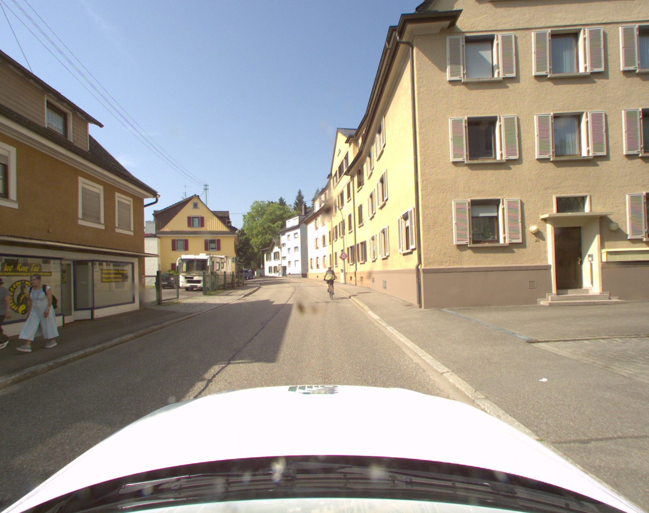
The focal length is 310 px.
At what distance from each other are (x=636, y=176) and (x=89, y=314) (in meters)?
19.3

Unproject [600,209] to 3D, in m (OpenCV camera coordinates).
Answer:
(9.39, -1.55, 11.05)

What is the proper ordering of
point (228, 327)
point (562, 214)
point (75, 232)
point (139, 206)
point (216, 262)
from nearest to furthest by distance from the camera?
point (228, 327), point (75, 232), point (562, 214), point (139, 206), point (216, 262)

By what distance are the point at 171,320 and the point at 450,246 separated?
33.4 feet

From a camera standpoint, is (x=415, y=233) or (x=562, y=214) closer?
(x=415, y=233)

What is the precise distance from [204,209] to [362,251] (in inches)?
816

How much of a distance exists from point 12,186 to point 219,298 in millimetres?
12678

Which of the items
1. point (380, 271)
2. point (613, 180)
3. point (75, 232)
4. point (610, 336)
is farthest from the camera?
point (380, 271)

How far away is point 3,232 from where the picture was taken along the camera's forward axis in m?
7.08

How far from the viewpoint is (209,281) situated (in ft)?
68.2

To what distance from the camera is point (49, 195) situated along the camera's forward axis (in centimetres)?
847

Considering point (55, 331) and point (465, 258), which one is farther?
point (465, 258)

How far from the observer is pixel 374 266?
2031cm

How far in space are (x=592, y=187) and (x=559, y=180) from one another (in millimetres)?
1118

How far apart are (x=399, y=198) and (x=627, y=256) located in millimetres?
7918

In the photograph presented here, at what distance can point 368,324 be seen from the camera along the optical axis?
8.73 metres

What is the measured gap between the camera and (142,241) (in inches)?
531

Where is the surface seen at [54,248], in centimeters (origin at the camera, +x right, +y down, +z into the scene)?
(-774, -21, 835)

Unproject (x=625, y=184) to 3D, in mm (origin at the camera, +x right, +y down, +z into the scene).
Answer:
(10206, -2385, 11090)

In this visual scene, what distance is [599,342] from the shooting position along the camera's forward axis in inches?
234

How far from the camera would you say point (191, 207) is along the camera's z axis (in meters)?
34.8

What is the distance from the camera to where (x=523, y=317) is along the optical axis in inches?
341

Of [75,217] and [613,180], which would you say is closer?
[75,217]
